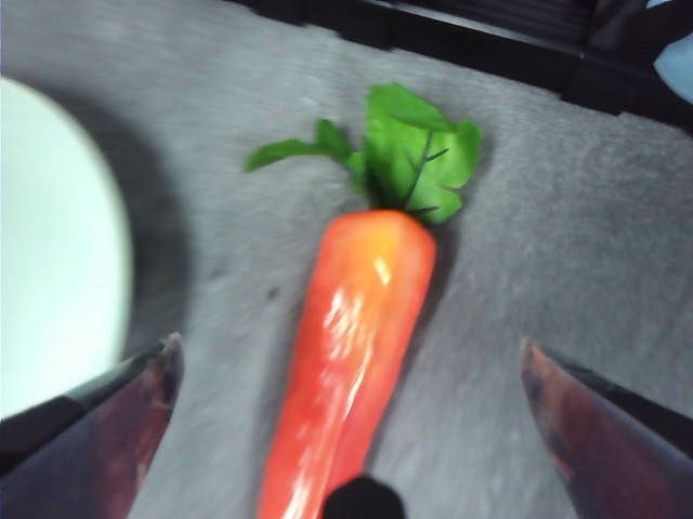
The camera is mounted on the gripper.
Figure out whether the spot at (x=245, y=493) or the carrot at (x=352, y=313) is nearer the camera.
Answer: The carrot at (x=352, y=313)
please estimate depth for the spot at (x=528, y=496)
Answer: 16.5 centimeters
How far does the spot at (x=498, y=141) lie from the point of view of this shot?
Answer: 19.6 centimeters
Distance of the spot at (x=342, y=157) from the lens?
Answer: 17.6 centimeters
